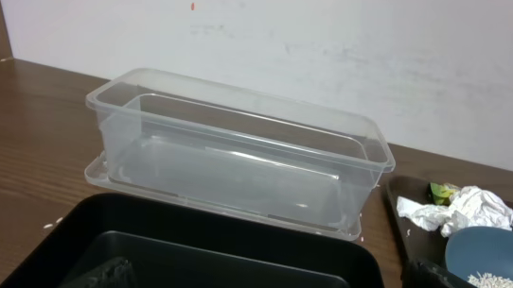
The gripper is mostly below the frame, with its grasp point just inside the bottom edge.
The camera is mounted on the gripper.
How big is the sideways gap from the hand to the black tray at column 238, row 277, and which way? Left by 2.7 centimeters
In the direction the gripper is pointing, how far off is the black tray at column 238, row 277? 13.6 centimeters
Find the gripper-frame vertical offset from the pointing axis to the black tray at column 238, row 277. Down by 14.2 centimeters
